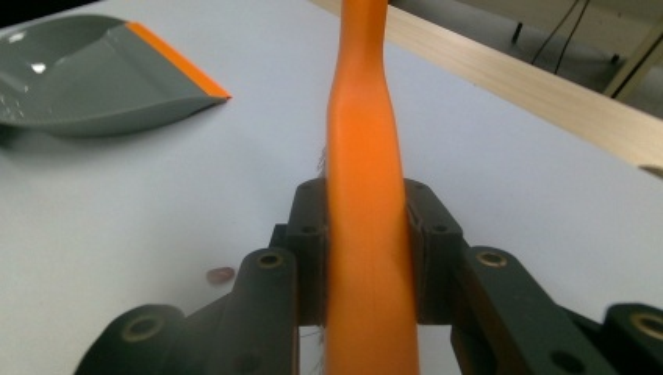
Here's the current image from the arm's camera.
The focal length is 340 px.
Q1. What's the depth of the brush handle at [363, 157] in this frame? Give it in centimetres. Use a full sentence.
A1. Measured from the camera, the brush handle at [363, 157] is 7.9 cm away.

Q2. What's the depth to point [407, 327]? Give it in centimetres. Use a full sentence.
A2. In this image, the depth of point [407, 327] is roughly 7.5 cm.

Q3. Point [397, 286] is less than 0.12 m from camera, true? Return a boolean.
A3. True

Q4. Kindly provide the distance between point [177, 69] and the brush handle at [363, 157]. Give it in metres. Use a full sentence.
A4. The 3D distance between point [177, 69] and the brush handle at [363, 157] comes to 0.277 m.

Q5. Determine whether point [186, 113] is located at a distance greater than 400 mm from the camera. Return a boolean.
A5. False

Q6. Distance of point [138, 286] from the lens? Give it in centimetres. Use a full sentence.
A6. Point [138, 286] has a depth from the camera of 17.9 cm.

